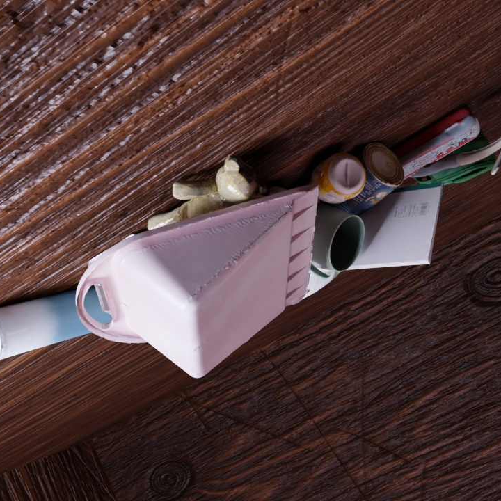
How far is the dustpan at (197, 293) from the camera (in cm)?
76.0
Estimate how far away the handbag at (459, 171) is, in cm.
116.9
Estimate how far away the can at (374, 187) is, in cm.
93.5
